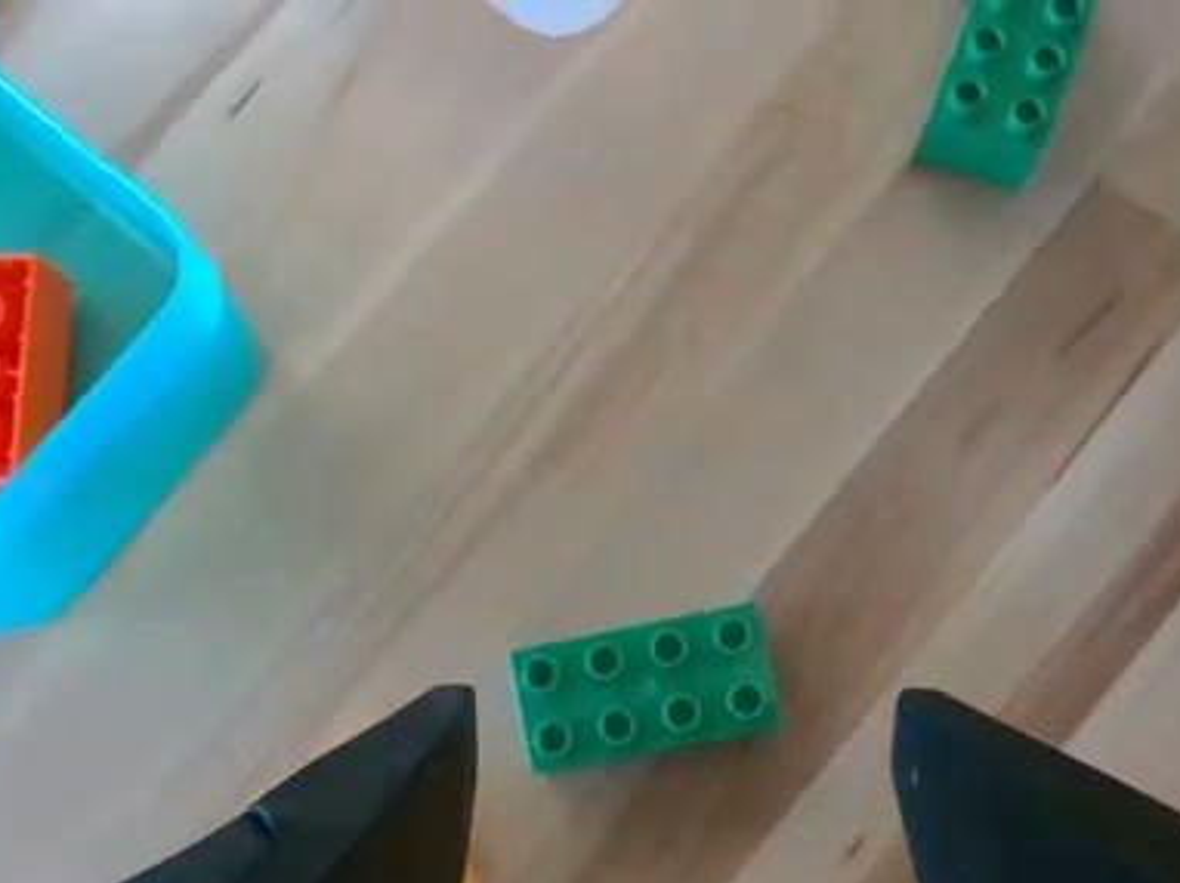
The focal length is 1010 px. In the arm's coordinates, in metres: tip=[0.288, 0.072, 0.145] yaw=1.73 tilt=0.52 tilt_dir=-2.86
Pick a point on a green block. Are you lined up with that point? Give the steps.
Green block: at (644, 686)
Spot straight below the gripper: (695, 738)
Gap right in the image ≈ -0.012 m
Gap up in the image ≈ 0.012 m
Image right, in the arm's axes = (cos(yaw), sin(yaw)) = (cos(1.73), sin(1.73)) = (-0.159, 0.987)
Image up, in the arm's axes = (-sin(yaw), cos(yaw)) = (-0.987, -0.159)
Move = gap right * image right + gap up * image up = -0.012 * (-0.159, 0.987) + 0.012 * (-0.987, -0.159) = (-0.010, -0.014) m
Target = tip + move = (0.288, 0.072) + (-0.010, -0.014) = (0.278, 0.058) m
Length of the move = sqrt((-0.010)^2 + (-0.014)^2) = 0.017 m
Lined up (within 0.02 m)? 0.017 < 0.02, so yes
